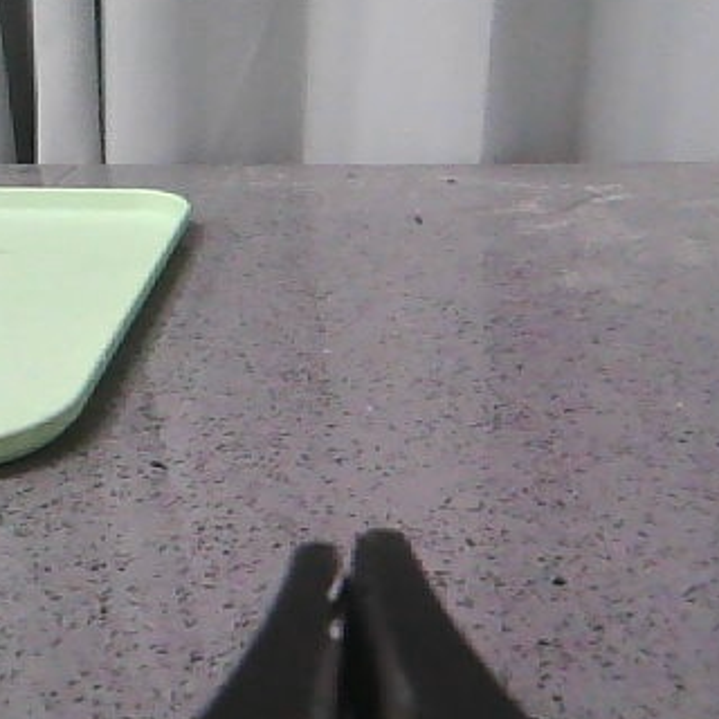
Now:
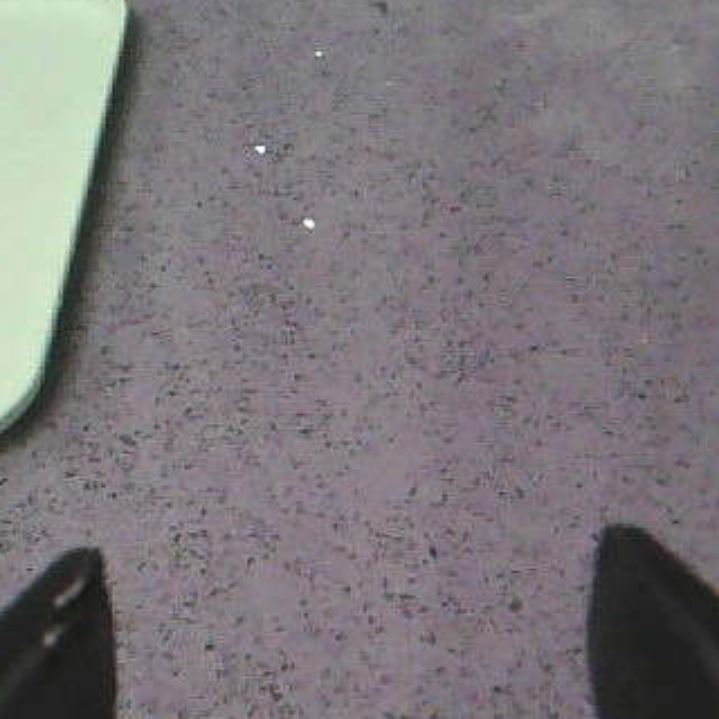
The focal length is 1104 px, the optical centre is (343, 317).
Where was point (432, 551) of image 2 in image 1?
[469, 541]
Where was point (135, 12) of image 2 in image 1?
[196, 221]
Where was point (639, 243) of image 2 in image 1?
[668, 348]
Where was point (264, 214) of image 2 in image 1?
[304, 329]
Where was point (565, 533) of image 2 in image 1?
[609, 531]
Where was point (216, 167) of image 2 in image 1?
[262, 303]
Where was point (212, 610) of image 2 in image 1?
[234, 579]
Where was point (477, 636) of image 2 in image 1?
[518, 603]
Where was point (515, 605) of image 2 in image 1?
[559, 581]
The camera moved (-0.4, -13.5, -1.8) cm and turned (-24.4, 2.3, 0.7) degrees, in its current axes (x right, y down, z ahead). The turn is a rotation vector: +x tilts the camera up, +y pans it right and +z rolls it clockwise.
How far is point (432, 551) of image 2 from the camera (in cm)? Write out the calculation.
Same point in image 1: (469, 541)
Lens distortion: small
With the camera's turn undone = (469, 541) rotated by (24.4, -2.3, -0.7) degrees = (424, 62)
Disparity in y = 62 - 551 = -489 px
Pixels from centre = 62 - 317 = -255 px
Depth = (focal length * move down - pixels from centre * move ahead) / disparity = (1104 * (-13.5) - (-255) * (-1.8)) / (-489) = (-14904 - 459) / (-489) = -15363 / (-489) = 31.4 cm
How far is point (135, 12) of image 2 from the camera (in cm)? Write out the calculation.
Same point in image 1: (196, 221)
Lens distortion: small
With the camera's turn undone = (196, 221) rotated by (24.4, -2.3, -0.7) degrees = (121, -304)
Disparity in y = -304 - 12 = -316 px
Pixels from centre = -304 - 317 = -621 px
Depth = (focal length * move down - pixels from centre * move ahead) / disparity = (1104 * (-13.5) - (-621) * (-1.8)) / (-316) = (-14904 - 1117.8) / (-316) = -16021.8 / (-316) = 50.7 cm
